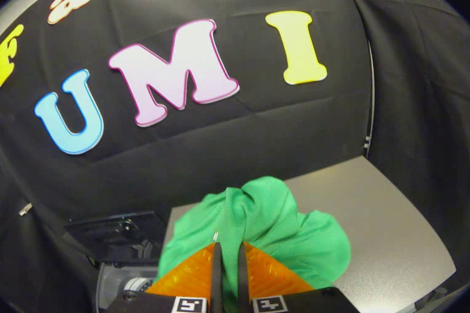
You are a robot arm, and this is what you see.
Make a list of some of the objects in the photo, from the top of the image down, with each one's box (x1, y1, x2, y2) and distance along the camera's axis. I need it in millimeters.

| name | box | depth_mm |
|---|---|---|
| yellow letter I | [266, 10, 327, 85] | 562 |
| pink letter M | [109, 19, 239, 127] | 514 |
| blue letter U | [35, 69, 104, 154] | 603 |

